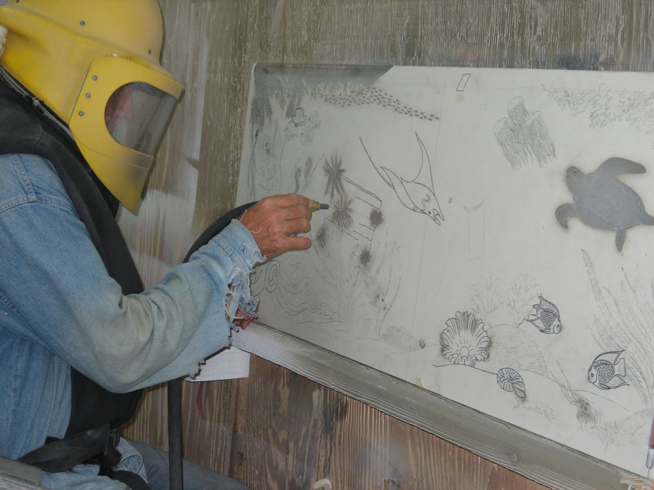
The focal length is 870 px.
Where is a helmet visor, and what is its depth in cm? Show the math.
Pixel: (138, 116)
Edges: (129, 148), (148, 84)
Span in pixels = sqrt((148 - 129)^2 + (148 - 84)^2) = 67 px
Physical span: about 11.0 cm
Distance = focal length * physical span / span in pixels = 870 * 11.0 / 67 = 142.8 cm
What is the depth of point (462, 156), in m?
1.305
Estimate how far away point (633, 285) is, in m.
1.146
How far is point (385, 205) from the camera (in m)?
1.414
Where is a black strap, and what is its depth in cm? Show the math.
Pixel: (69, 450)
Edges: (22, 462), (108, 437)
Span in pixels = sqrt((108 - 22)^2 + (462 - 437)^2) = 90 px
Physical span: about 14.1 cm
Distance = focal length * physical span / span in pixels = 870 * 14.1 / 90 = 136.3 cm
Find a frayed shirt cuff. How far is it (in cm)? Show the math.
Pixel: (238, 270)
Edges: (236, 220), (236, 327)
Span in pixels = 327 - 220 = 107 px
Physical span: about 17.0 cm
Distance = focal length * physical span / span in pixels = 870 * 17.0 / 107 = 138.2 cm
